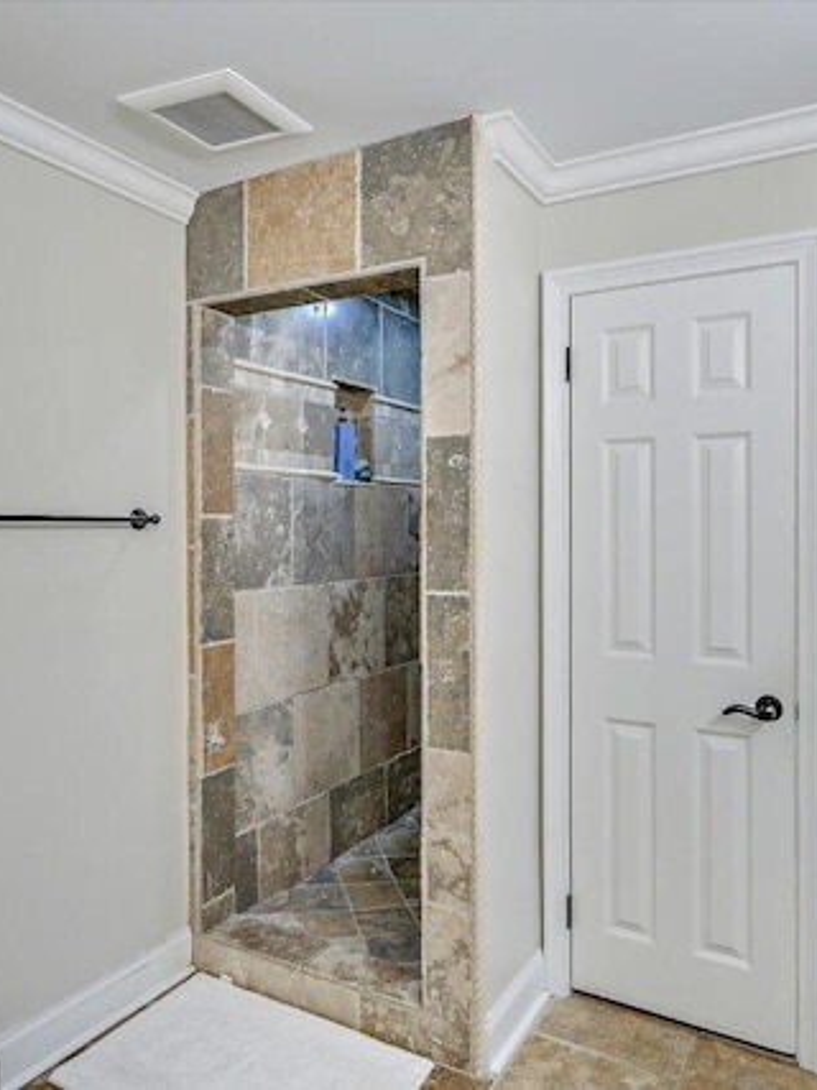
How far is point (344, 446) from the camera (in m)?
3.172
